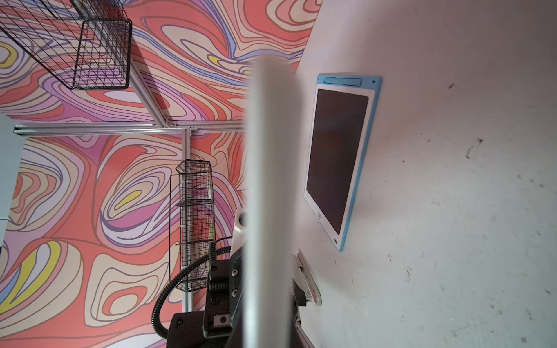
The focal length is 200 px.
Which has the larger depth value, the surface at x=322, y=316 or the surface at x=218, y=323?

The surface at x=322, y=316.

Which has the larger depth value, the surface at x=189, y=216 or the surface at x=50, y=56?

The surface at x=189, y=216.

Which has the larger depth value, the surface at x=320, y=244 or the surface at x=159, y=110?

The surface at x=159, y=110.

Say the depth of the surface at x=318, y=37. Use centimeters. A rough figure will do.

43 centimeters.

